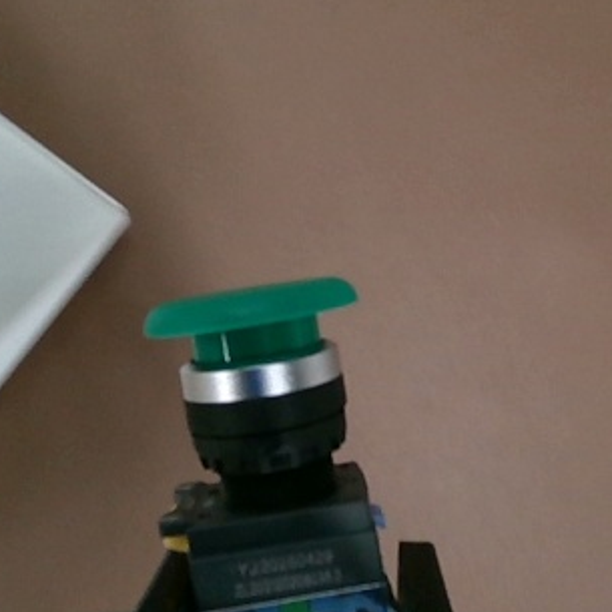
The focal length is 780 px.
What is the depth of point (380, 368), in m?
0.433
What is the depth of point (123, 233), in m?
0.420
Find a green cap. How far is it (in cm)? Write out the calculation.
Location: (249, 306)
Opposite edges: (247, 287), (257, 362)
Size in pixels = √((257 - 247)² + (362 - 287)²) = 76 px
Real size ≈ 1.4 cm
Distance = focal length · real size / size in pixels = 780 · 1.4 / 76 = 14.4 cm
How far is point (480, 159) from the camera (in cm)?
43.9
